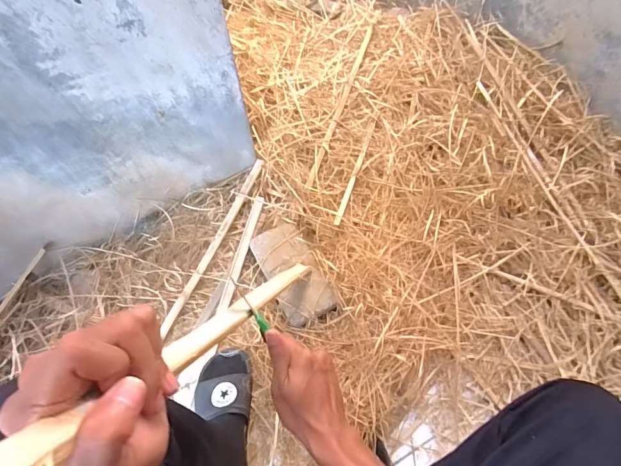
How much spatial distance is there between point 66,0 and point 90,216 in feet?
1.35

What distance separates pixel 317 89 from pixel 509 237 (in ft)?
2.04

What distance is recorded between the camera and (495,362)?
28.99 inches

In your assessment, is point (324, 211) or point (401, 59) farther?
point (401, 59)

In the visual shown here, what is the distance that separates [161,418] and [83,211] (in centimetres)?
68.5

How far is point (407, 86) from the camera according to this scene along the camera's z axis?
1.03 m

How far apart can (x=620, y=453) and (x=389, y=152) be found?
717 mm

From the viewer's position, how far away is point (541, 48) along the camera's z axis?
0.96 metres

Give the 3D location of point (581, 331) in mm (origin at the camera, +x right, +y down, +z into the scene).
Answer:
(522, 191, 741)

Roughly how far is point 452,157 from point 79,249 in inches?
34.49

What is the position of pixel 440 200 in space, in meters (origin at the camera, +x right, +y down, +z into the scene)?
(0.299, -0.076, 0.882)

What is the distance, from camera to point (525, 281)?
0.78 metres

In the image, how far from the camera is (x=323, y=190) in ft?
2.98

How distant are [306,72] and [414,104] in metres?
0.33

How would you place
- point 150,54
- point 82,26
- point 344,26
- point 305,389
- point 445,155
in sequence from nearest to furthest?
point 305,389 → point 82,26 → point 150,54 → point 445,155 → point 344,26

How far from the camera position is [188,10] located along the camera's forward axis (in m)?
0.59

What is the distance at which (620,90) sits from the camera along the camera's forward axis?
84.0 centimetres

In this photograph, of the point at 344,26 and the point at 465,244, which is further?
the point at 344,26

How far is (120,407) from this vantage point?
0.570 ft

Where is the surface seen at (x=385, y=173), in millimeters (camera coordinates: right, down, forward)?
(182, -145, 939)

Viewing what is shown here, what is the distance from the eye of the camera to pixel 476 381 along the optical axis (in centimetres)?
72.6

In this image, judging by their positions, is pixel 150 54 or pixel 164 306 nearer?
pixel 150 54

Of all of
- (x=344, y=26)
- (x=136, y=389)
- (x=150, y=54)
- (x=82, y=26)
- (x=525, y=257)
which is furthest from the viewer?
(x=344, y=26)
